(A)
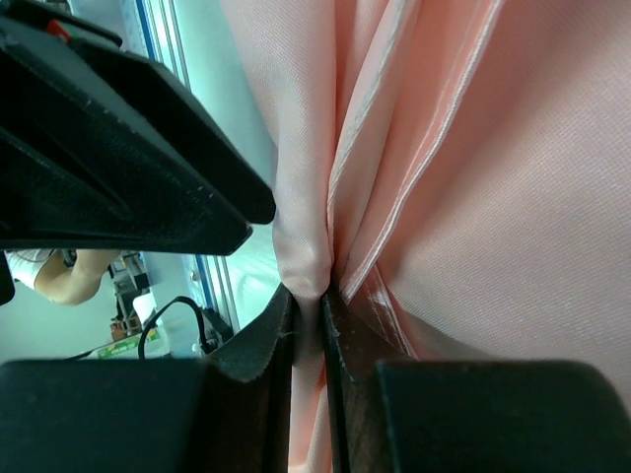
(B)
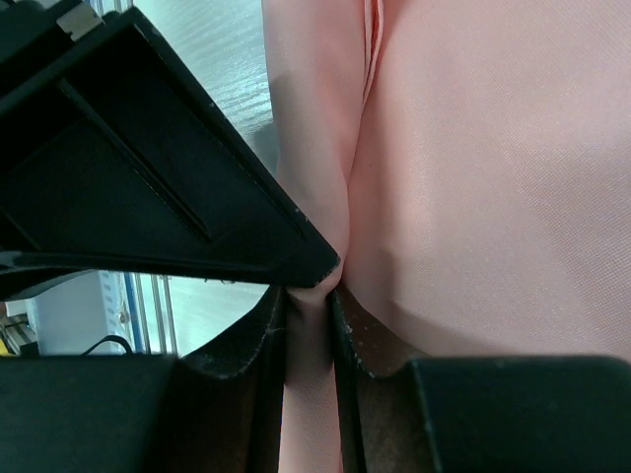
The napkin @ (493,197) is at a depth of four inches.
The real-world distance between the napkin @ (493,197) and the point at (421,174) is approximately one inch.
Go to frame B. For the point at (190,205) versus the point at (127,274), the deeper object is the point at (127,274).
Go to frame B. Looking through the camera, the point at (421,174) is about five inches away.
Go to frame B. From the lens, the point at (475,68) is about four inches away.
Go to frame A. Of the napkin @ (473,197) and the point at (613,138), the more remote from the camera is the napkin @ (473,197).
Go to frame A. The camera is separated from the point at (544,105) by three inches.
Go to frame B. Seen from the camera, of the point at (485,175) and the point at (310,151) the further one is the point at (310,151).
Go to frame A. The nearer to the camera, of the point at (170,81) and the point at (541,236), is the point at (541,236).
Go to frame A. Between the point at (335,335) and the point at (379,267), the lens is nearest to the point at (335,335).
